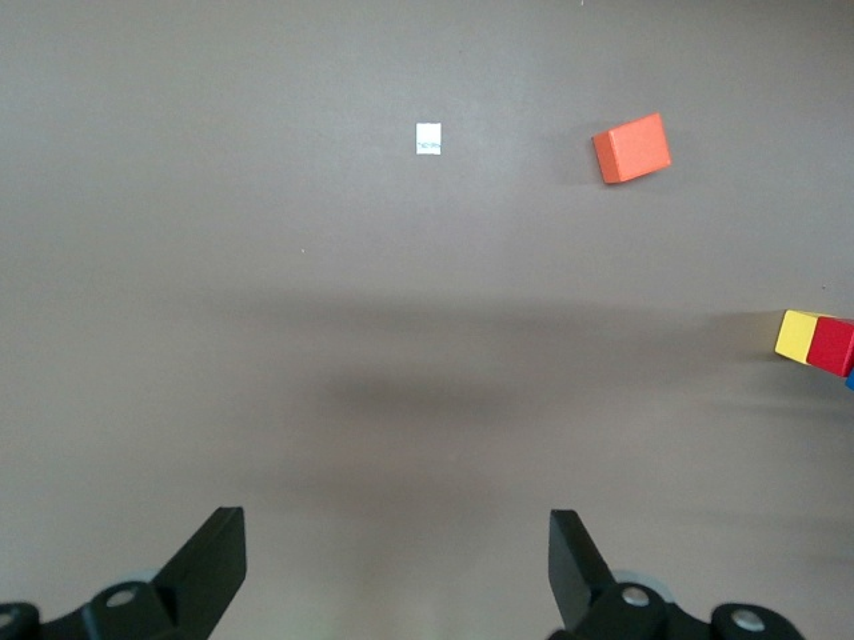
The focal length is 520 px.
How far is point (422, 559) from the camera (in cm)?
61.5
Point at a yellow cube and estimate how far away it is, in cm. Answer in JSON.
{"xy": [798, 323], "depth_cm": 53.5}
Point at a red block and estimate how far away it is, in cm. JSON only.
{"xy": [831, 350], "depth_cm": 49.3}
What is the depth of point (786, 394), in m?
0.575
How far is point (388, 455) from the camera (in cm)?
58.4
